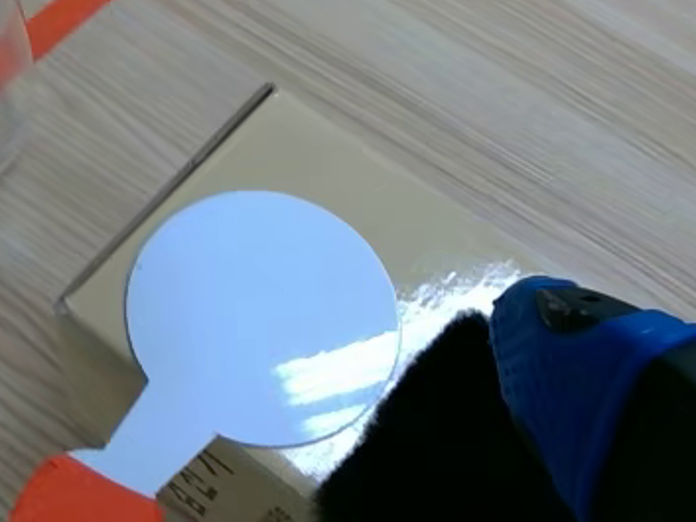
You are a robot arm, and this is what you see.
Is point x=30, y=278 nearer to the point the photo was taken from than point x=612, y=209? Yes.
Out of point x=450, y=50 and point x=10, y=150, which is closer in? Point x=10, y=150.
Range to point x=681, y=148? 16.5 in.
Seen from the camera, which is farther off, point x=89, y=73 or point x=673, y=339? Point x=89, y=73.
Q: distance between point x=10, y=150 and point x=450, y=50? 8.9 in.
